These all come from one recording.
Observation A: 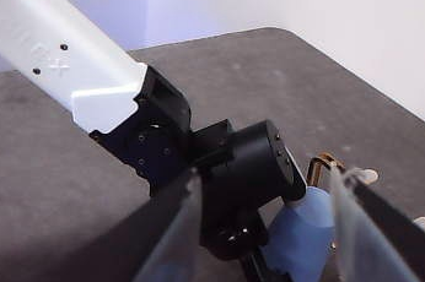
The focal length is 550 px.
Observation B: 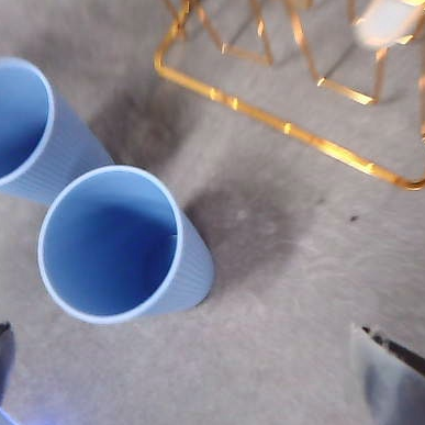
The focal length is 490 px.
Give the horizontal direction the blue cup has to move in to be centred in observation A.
Left.

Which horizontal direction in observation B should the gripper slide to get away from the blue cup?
Right.

